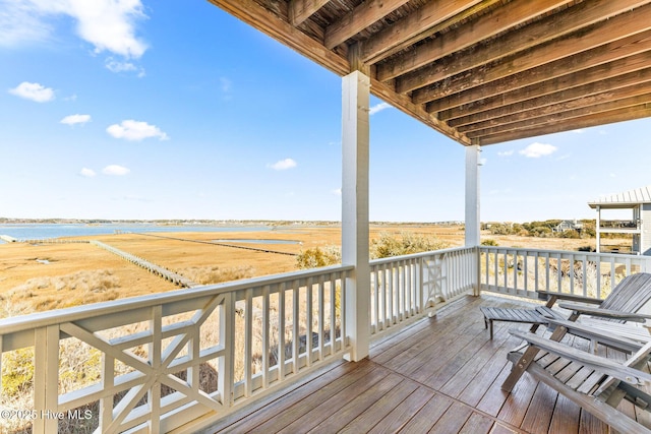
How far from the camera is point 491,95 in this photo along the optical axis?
2996mm

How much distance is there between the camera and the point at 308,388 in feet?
6.62

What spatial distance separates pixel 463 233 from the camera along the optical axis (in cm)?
481

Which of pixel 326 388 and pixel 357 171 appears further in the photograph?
pixel 357 171

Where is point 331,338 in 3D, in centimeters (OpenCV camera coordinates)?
(5, 110, 233)

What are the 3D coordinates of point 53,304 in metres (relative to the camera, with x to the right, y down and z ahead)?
(-2.40, 0.77, 2.28)

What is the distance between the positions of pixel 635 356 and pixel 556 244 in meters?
4.30

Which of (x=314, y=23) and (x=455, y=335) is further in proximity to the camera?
(x=455, y=335)

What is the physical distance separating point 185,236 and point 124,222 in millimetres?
791

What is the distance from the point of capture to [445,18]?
1.86 meters

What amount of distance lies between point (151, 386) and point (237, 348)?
3.87ft

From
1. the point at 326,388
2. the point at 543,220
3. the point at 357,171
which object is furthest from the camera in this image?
the point at 543,220

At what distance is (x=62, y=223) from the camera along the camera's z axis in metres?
2.18

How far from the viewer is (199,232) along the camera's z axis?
11.9 ft

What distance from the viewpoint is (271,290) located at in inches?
75.9

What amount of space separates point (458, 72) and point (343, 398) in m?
3.08

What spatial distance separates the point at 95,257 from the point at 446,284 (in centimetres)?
443

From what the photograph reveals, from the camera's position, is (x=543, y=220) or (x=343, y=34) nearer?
(x=343, y=34)

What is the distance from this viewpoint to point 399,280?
3.11m

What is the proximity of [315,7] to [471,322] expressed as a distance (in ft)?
12.5

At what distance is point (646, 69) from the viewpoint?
2637mm

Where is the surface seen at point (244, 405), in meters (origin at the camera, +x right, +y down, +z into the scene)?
(-0.55, 1.28, 1.75)

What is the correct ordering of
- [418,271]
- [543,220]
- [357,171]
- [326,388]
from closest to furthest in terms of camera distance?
1. [326,388]
2. [357,171]
3. [418,271]
4. [543,220]
